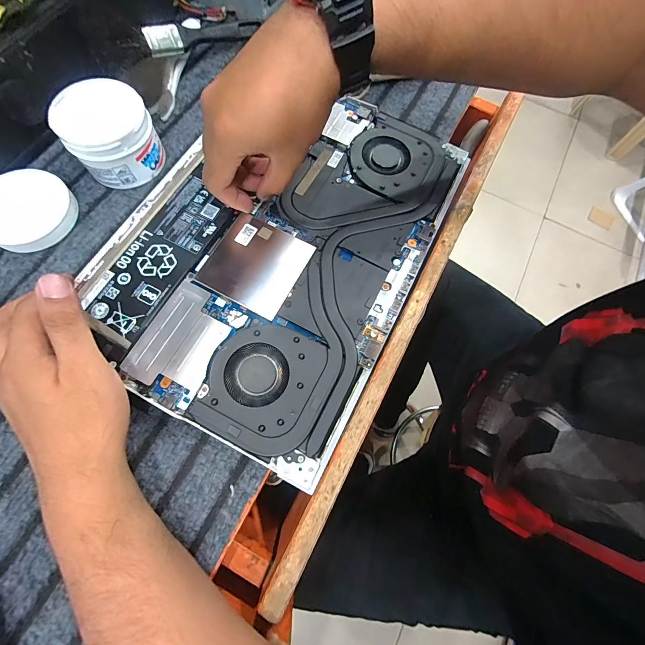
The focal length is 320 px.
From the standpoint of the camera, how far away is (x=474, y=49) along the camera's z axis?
0.204 meters

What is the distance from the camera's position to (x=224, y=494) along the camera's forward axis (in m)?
0.240

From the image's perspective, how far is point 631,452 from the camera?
221 mm

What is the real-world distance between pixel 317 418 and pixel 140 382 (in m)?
0.135

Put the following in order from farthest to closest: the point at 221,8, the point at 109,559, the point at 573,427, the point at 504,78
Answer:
the point at 221,8 > the point at 573,427 > the point at 504,78 > the point at 109,559

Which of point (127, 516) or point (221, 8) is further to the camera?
point (221, 8)

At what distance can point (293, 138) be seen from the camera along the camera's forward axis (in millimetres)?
223

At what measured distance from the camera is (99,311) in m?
0.256

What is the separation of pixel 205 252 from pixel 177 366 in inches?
4.01

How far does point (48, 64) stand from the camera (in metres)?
0.288

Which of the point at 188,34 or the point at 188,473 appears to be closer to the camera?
the point at 188,473

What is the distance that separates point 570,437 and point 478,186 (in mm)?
260

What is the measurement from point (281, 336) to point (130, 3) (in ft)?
1.374

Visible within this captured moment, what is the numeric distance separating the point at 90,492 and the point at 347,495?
0.384m

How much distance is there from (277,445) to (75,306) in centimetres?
16.1

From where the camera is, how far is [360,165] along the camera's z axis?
0.314 meters

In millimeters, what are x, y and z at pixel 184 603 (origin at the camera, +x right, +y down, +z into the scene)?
(-78, 158, 182)

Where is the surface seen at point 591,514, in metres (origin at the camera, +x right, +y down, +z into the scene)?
(0.165, 0.118, 0.198)

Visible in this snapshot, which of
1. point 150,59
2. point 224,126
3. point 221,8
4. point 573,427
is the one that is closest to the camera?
point 224,126

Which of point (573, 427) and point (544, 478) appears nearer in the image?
point (544, 478)

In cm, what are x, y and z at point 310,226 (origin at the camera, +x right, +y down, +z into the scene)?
(-1.1, -8.7, 29.2)

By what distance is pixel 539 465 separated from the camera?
247mm

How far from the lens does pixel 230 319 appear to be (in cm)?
26.4
